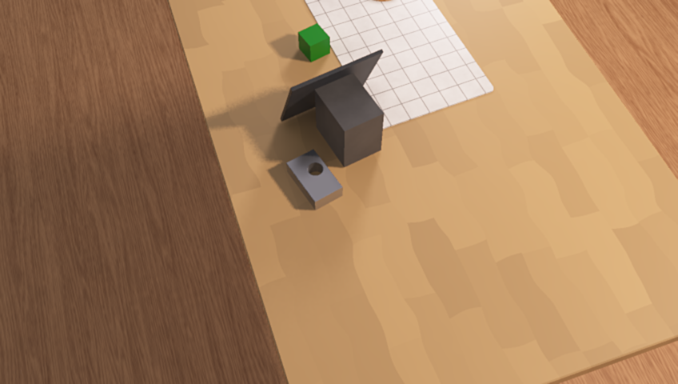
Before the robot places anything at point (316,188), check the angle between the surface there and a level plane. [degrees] 0 deg
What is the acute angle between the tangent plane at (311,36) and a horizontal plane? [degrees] 0 deg
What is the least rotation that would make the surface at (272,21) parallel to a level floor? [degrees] 0 deg
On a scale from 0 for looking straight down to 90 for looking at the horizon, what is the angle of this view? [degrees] 33 deg
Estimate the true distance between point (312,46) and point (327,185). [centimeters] 27 centimetres
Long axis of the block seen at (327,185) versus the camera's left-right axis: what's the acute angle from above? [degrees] 57 deg
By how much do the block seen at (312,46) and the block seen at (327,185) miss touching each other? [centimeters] 20 centimetres
